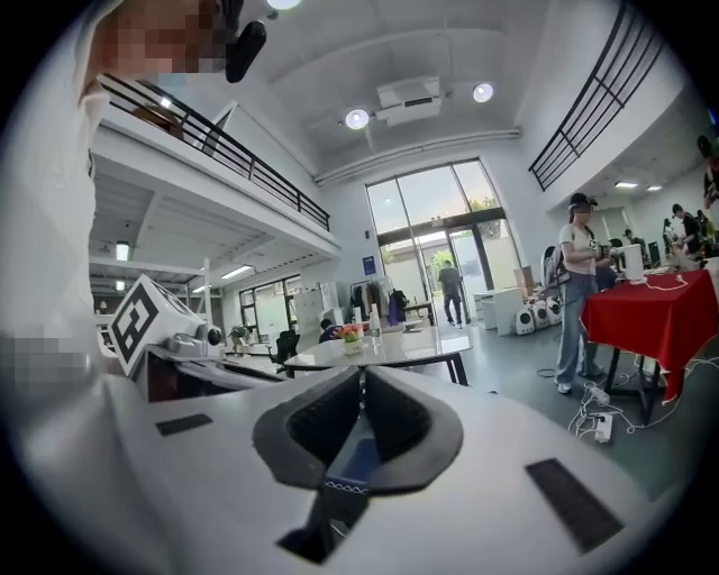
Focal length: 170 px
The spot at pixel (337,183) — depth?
4802 millimetres
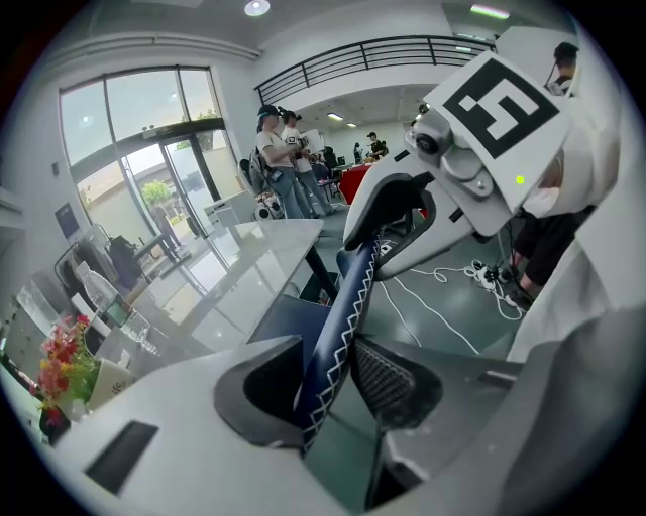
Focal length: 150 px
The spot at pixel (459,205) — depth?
81 millimetres
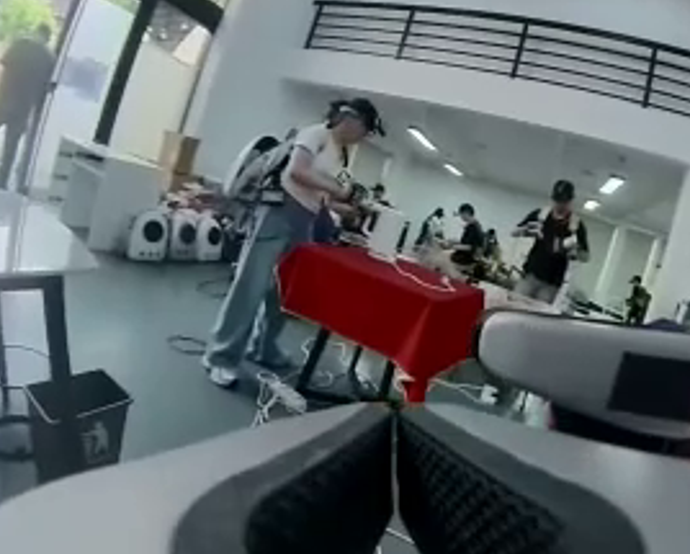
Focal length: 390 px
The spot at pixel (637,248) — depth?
5574 millimetres
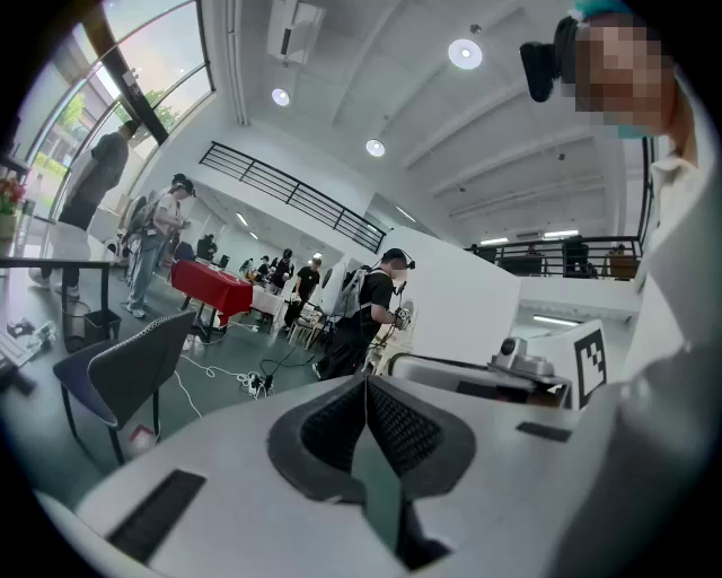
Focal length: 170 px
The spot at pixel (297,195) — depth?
4342 millimetres
